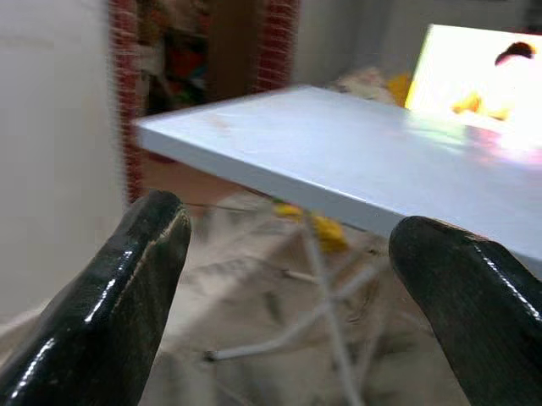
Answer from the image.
Comparing point (86, 130) and point (243, 115), the more distant object is point (86, 130).
Between point (470, 155) and point (377, 392), the lens is nearest to point (470, 155).
The z-distance from the camera to point (464, 292) is 7.3 centimeters.
Along the camera's viewing axis, point (118, 312) is 6.0 centimeters out.
Point (306, 202) lies at a distance from point (118, 312) of about 49.5 centimeters.
